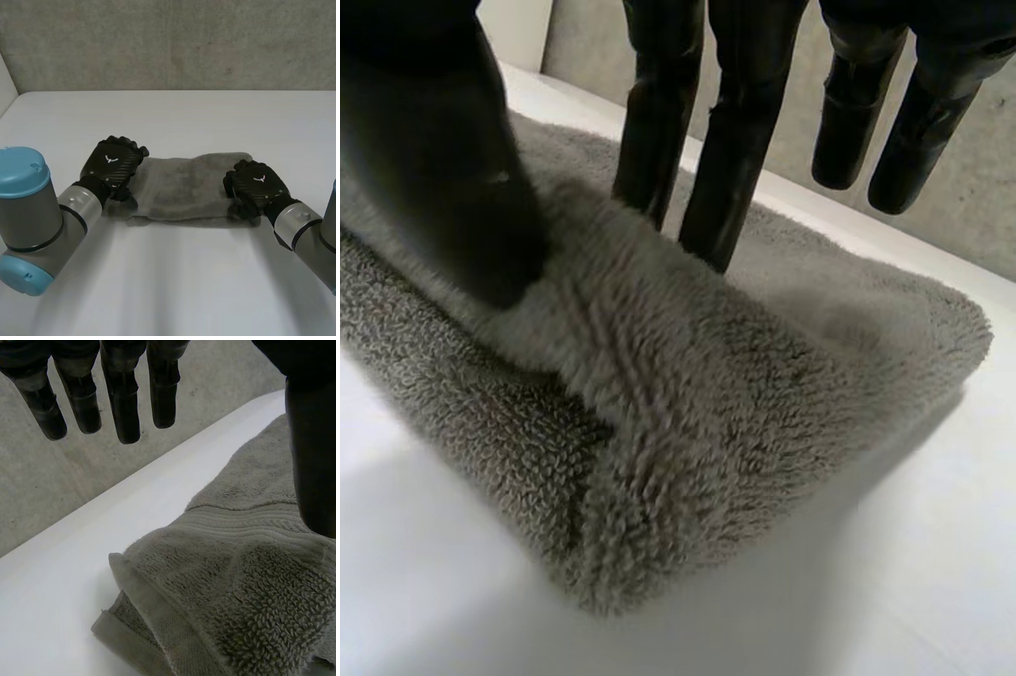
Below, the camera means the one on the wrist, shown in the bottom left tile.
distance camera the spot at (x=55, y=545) 0.469 m.
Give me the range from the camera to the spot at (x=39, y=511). 0.601 m.
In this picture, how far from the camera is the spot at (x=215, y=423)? 0.829 m.
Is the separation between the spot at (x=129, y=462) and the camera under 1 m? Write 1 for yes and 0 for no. 1
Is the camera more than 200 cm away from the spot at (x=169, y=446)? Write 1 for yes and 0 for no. 0
